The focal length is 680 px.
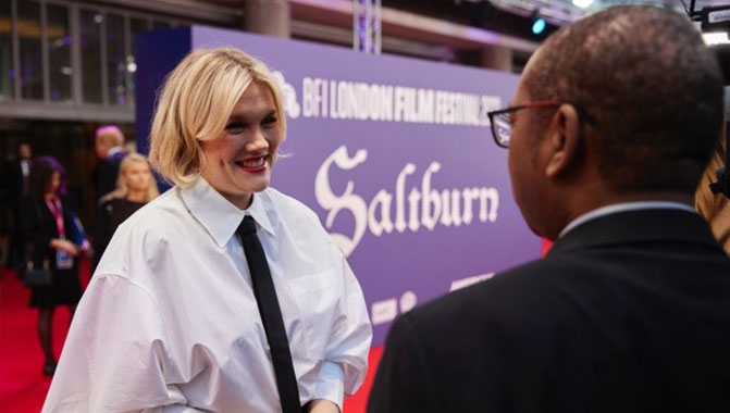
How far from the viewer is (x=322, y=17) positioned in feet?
32.0

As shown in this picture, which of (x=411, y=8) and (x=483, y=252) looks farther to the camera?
(x=411, y=8)

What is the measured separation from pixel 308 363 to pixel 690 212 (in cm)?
96

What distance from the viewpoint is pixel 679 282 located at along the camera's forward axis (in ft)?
1.99

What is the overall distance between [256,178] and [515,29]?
1170 centimetres

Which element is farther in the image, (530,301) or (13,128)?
(13,128)

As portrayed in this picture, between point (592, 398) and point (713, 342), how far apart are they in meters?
0.12

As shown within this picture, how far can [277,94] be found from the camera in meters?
1.53

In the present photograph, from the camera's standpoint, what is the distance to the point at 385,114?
4551 mm

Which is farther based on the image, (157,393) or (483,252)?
(483,252)

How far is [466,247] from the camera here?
528 centimetres

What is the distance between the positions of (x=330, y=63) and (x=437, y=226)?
153 centimetres

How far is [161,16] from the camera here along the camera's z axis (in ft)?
29.0

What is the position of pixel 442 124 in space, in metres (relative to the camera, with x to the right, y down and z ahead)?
(0.57, -0.61, 5.02)

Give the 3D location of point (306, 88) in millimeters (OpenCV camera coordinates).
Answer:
(-342, -688, 3943)

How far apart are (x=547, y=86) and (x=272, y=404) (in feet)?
3.06

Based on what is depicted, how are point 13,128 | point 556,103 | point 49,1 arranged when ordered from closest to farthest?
point 556,103 < point 49,1 < point 13,128

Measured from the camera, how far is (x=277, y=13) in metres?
8.53

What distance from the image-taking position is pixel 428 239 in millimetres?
4898

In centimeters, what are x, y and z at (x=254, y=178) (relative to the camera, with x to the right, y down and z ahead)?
(-24, -6, 149)

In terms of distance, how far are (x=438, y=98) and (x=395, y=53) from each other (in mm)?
6896

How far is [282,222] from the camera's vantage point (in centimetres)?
157

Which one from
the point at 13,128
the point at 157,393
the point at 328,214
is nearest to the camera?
the point at 157,393
